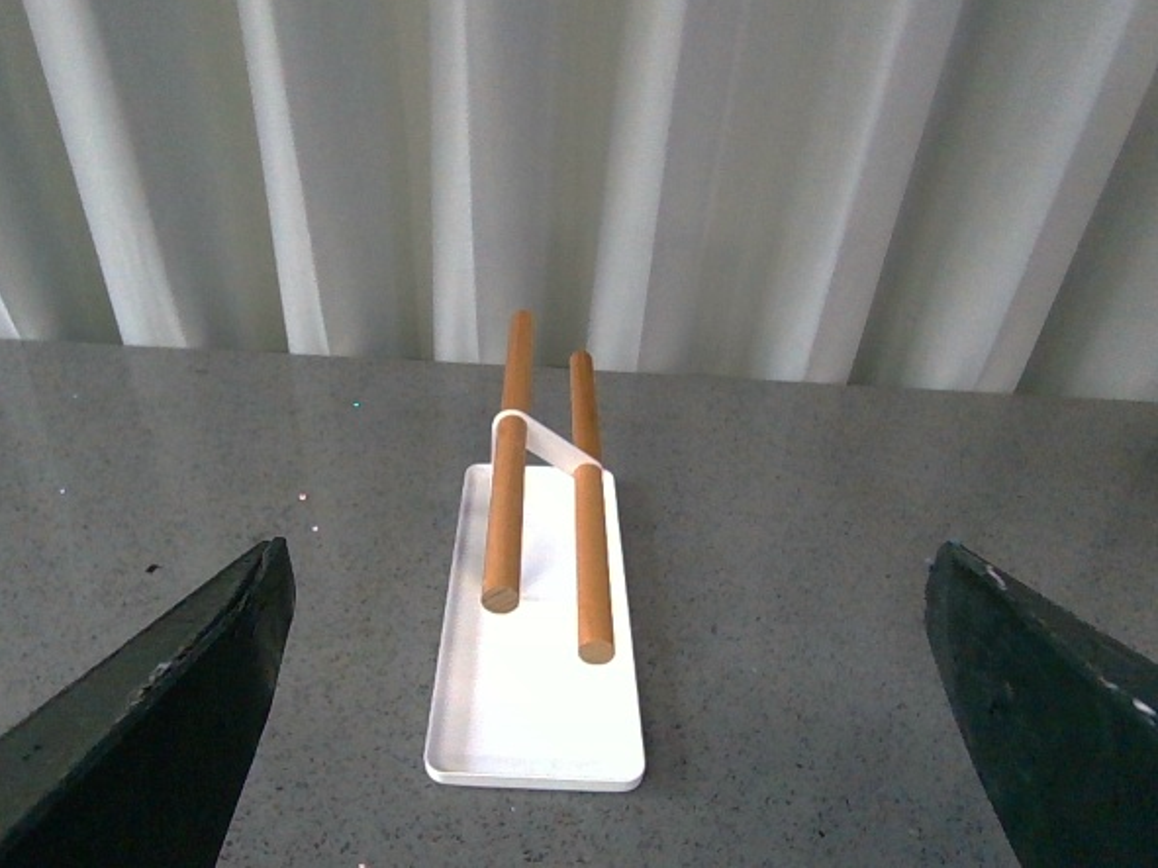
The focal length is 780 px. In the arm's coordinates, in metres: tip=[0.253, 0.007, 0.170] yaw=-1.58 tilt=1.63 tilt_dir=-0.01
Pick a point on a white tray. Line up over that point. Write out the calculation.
White tray: at (528, 716)
Going straight down, the gripper lands: below the picture
Error right in the picture ≈ -0.003 m
Error up in the picture ≈ 0.201 m
Picture right, in the arm's axes = (cos(yaw), sin(yaw)) = (cos(-1.58), sin(-1.58)) = (-0.009, -1.000)
Picture up, in the arm's axes = (-sin(yaw), cos(yaw)) = (1.000, -0.009)
Move = error right × picture right + error up × picture up = -0.003 × (-0.009, -1.000) + 0.201 × (1.000, -0.009) = (0.201, 0.001) m
New position = tip + move = (0.253, 0.007) + (0.201, 0.001) = (0.454, 0.008) m
Length of the move = √(0.201² + 0.001²) = 0.201 m
Lined up before the move (within 0.02 m)? 0.201 ≥ 0.02, so no
